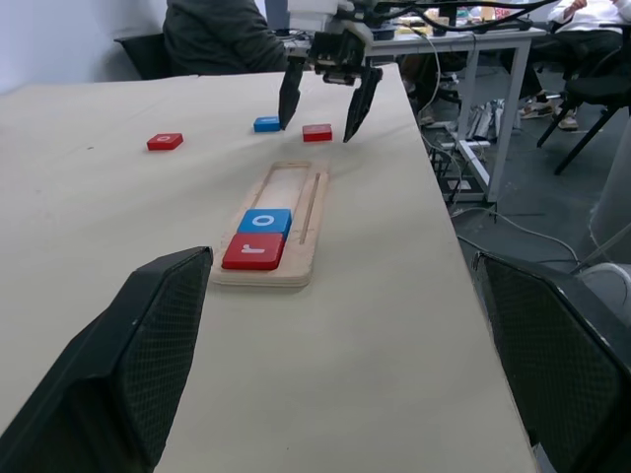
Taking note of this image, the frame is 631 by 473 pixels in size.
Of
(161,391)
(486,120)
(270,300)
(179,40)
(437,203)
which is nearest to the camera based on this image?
(161,391)

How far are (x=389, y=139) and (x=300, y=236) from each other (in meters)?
0.185

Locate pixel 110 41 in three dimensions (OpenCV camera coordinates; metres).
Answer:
(-0.516, -0.497, 0.960)

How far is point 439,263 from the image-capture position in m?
0.211

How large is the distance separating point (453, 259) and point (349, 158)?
15.9cm

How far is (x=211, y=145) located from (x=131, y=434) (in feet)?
1.214

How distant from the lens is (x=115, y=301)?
2.61 inches

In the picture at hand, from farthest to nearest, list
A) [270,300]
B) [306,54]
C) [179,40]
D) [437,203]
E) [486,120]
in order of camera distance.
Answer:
1. [486,120]
2. [179,40]
3. [306,54]
4. [437,203]
5. [270,300]

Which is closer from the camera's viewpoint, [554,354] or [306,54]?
[554,354]

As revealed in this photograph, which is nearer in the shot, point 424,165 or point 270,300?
point 270,300

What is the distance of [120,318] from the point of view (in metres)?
0.063

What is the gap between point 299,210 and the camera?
256mm

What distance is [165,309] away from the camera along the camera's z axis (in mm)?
70

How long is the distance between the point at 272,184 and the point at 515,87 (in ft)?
4.372

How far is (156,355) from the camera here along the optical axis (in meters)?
0.066

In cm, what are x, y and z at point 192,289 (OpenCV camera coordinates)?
(-2.7, 1.1, 8.6)

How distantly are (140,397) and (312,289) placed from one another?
0.141 meters

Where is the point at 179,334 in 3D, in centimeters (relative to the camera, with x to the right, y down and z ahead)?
(-2.7, 1.9, 7.7)

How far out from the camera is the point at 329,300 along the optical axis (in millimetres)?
192

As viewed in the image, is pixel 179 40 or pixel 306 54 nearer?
pixel 306 54

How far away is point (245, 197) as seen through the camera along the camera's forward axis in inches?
11.54

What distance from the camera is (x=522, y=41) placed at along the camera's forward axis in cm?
122.9

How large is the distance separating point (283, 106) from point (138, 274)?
35.6 centimetres
